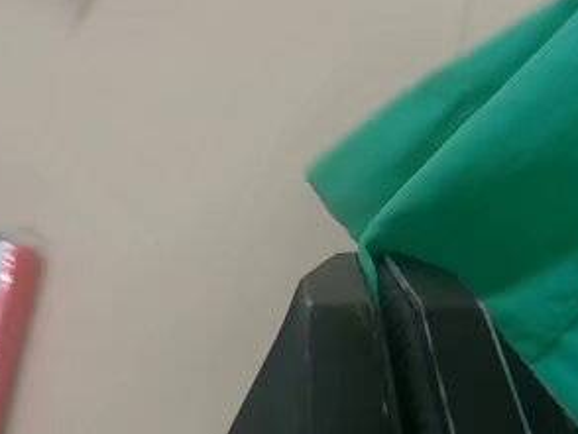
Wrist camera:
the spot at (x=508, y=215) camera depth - 99 mm
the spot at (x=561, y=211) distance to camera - 102 mm
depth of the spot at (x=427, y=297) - 76 mm
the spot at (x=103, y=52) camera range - 348 mm
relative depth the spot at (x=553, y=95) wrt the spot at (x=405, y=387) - 27 mm
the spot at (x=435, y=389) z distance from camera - 65 mm
